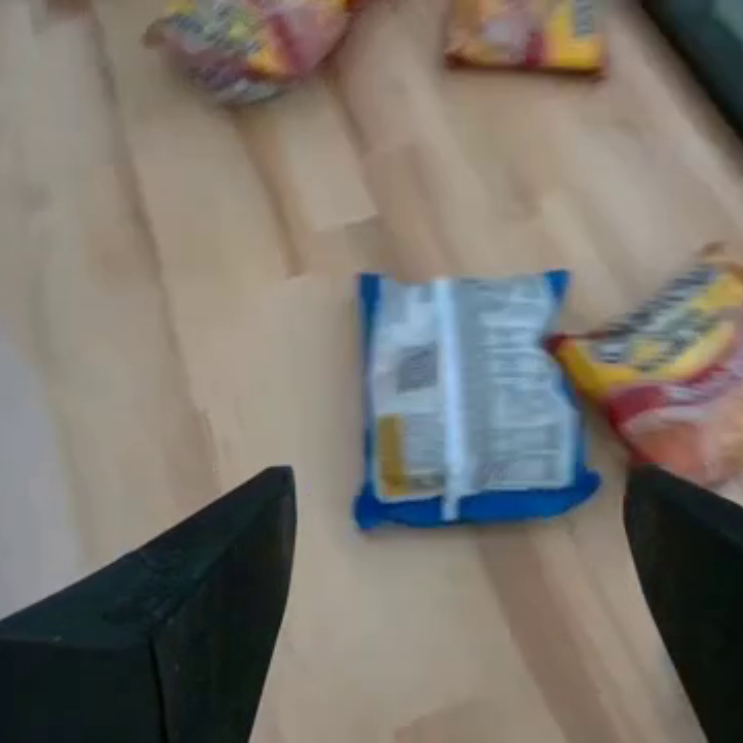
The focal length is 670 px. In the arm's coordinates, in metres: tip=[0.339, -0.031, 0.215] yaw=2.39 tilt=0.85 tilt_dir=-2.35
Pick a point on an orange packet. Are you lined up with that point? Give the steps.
Orange packet: at (704, 370)
Going straight down, the gripper lands at: (414, 647)
Error right in the picture ~ 0.147 m
Error up in the picture ~ 0.129 m
Picture right, in the arm's axes = (cos(yaw), sin(yaw)) = (cos(2.39), sin(2.39)) = (-0.731, 0.683)
Picture up, in the arm's axes = (-sin(yaw), cos(yaw)) = (-0.683, -0.731)
Move = error right * picture right + error up * picture up = 0.147 * (-0.731, 0.683) + 0.129 * (-0.683, -0.731) = (-0.196, 0.006) m
New position = tip + move = (0.339, -0.031) + (-0.196, 0.006) = (0.143, -0.025) m
Distance to move = sqrt((-0.196)**2 + 0.006**2) = 0.196 m
Lined up (within 0.02 m)? 0.196 >= 0.02, so no
